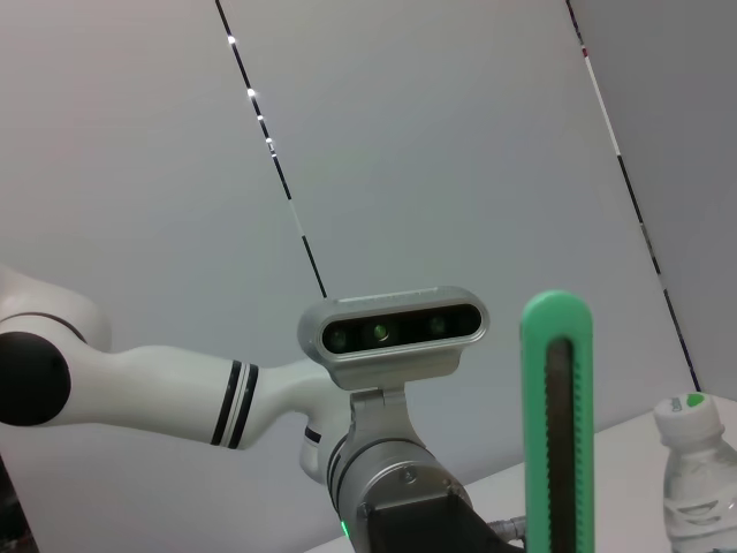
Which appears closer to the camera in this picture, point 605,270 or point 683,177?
point 683,177

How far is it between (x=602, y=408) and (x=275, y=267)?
1.467 ft

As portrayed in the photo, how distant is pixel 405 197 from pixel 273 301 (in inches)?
8.12

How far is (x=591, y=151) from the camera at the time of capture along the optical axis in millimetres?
881

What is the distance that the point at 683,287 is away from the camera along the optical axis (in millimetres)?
848

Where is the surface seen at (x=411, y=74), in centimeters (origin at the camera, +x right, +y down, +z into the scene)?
(4.3, -25.0, 85.7)

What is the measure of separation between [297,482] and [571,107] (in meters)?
0.58

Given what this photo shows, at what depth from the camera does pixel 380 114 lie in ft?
2.80

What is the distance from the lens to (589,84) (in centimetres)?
87.9

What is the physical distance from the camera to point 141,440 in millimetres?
824

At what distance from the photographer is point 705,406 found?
14.52 inches

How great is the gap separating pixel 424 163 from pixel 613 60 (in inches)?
9.81

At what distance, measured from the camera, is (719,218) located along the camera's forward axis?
73.8 centimetres

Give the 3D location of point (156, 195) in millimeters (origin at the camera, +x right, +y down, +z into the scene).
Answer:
(-258, -97, 822)

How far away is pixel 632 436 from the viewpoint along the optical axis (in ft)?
2.73

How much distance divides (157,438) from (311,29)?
0.52 m

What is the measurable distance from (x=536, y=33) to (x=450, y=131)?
0.16m

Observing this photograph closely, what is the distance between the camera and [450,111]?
0.86 m

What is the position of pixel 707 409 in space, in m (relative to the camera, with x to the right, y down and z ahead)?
(0.173, 0.069, 0.368)

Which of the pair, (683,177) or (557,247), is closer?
(683,177)
